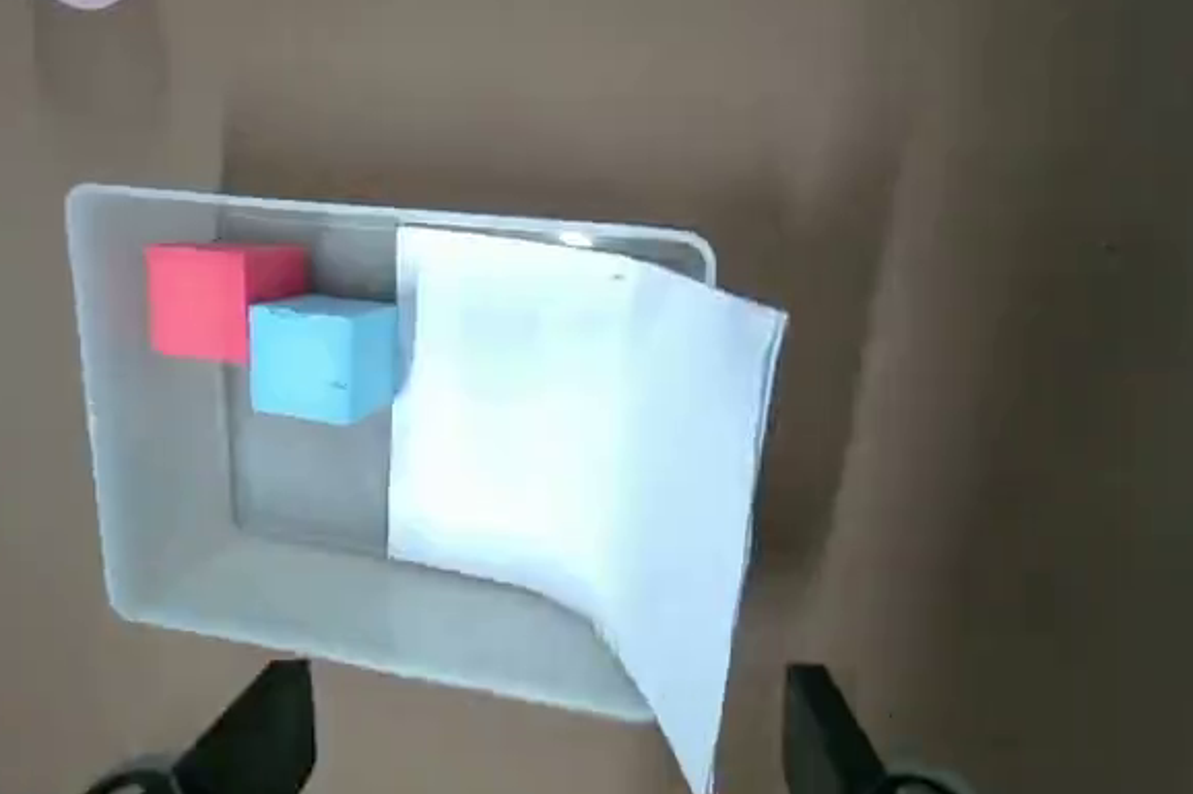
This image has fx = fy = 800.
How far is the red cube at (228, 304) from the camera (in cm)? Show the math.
Real span ≈ 6.4 cm
Edges: (228, 244), (228, 361)
Span in pixels = 361 - 244 = 117 px
Distance = focal length × real span / span in pixels = 800 × 6.4 / 117 = 43.8 cm
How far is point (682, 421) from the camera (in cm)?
36.7
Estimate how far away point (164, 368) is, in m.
0.459
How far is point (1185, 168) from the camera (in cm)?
37.8
